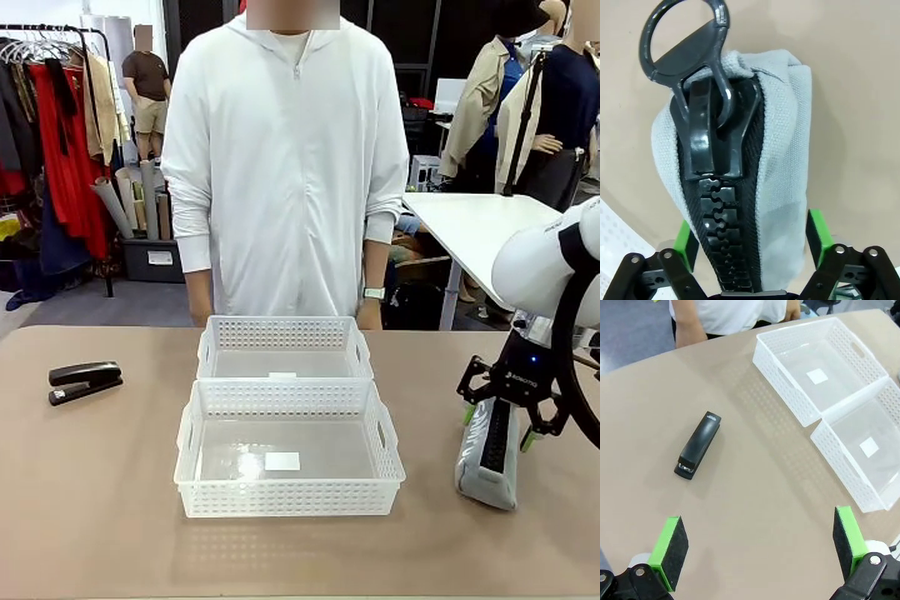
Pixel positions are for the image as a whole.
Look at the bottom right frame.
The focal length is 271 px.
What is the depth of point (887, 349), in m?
0.79
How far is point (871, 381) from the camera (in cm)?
63.9
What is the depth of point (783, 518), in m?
0.45
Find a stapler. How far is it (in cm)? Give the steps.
Location: (699, 445)
Edges: (680, 476), (714, 413)
Apparent size = √((714 - 680)² + (476 - 413)²) = 72 px
Physical size ≈ 12.0 cm
Depth = focal length × physical size / apparent size = 271 × 12.0 / 72 = 45.2 cm
